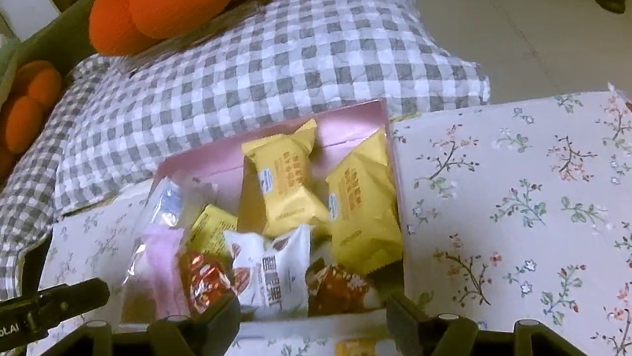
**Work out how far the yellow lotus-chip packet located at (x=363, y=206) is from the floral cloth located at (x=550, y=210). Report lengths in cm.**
Roughly 16.0 centimetres

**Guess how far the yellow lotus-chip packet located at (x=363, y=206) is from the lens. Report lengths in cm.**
Roughly 25.3 centimetres

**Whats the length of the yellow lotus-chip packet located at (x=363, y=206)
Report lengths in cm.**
Roughly 9.4 centimetres

